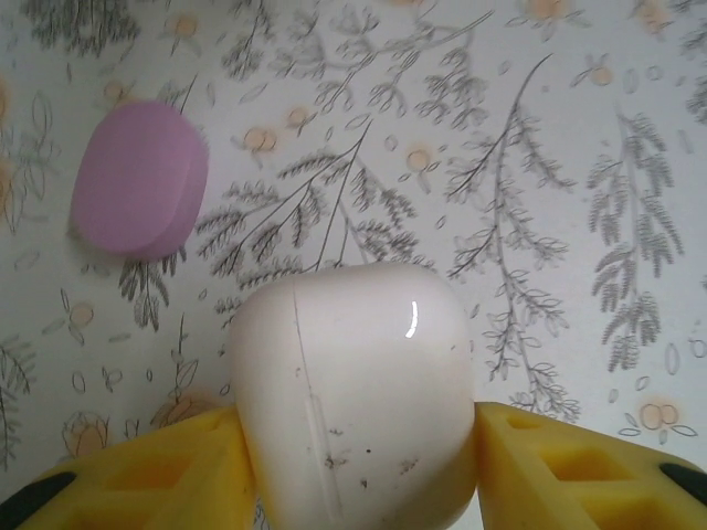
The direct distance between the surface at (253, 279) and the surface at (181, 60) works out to 10.7 centimetres.
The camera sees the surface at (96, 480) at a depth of 6.2 centimetres.
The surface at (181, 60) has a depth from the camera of 19.1 centimetres.
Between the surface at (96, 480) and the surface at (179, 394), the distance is 10.6 centimetres.
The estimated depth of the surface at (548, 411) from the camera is 15.7 centimetres.
